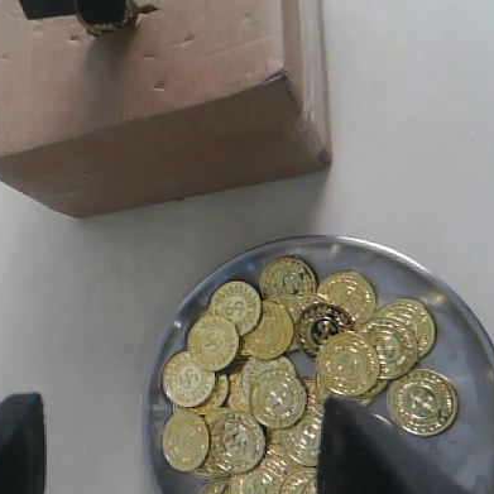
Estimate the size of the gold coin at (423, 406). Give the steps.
True size ≈ 3.3 cm
Edges: (423, 369), (423, 435)
Apparent size = 435 - 369 = 66 px
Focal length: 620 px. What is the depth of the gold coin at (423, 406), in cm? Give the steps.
Depth = focal length * true size / apparent size = 620 * 3.3 / 66 = 31.0 cm
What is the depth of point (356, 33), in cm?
40.0
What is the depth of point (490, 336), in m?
0.324
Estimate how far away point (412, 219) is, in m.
0.356
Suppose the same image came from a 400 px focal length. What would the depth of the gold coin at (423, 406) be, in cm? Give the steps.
Depth = focal length * true size / apparent size = 400 * 3.3 / 66 = 20.0 cm
